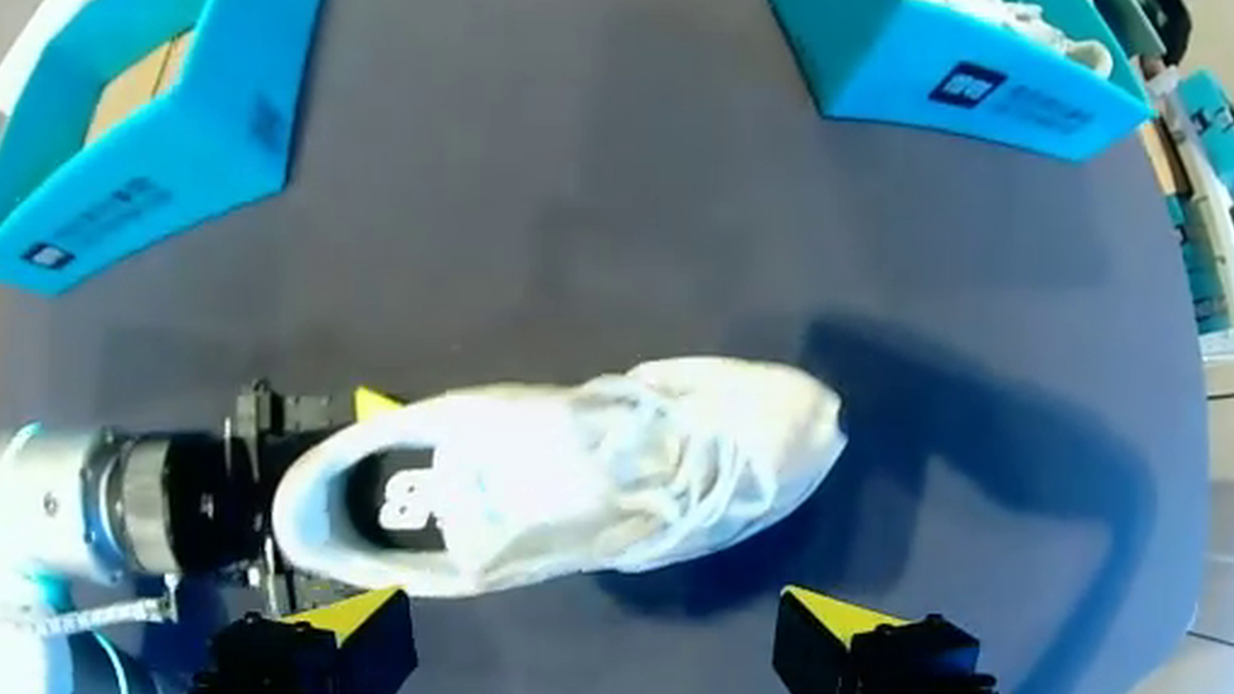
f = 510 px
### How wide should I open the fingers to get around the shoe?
3.1 in

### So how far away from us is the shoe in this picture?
8.3 in

